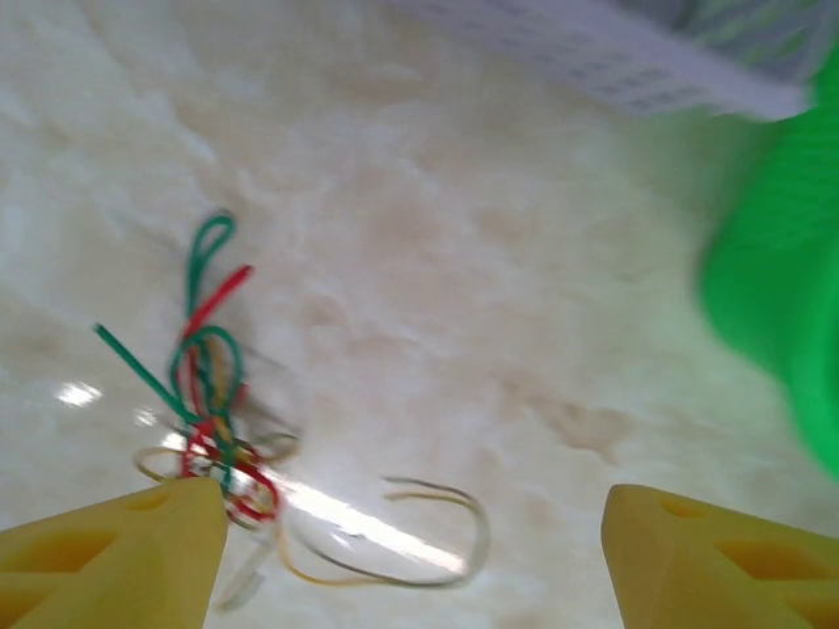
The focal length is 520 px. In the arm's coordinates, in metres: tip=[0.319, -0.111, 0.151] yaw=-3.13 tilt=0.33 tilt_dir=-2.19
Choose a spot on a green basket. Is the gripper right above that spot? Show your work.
Green basket: at (770, 274)
Going straight down, the gripper lands at: (351, 338)
Error right in the picture ≈ 0.154 m
Error up in the picture ≈ 0.032 m
Picture right, in the arm's axes = (cos(yaw), sin(yaw)) = (cos(-3.13), sin(-3.13)) = (-1.000, -0.012)
Picture up, in the arm's axes = (-sin(yaw), cos(yaw)) = (0.012, -1.000)
Move = error right * picture right + error up * picture up = 0.154 * (-1.000, -0.012) + 0.032 * (0.012, -1.000) = (-0.154, -0.034) m
Target = tip + move = (0.319, -0.111) + (-0.154, -0.034) = (0.165, -0.145) m
Distance to move = sqrt((-0.154)^2 + (-0.034)^2) = 0.158 m
Lined up (within 0.02 m)? 0.158 >= 0.02, so no
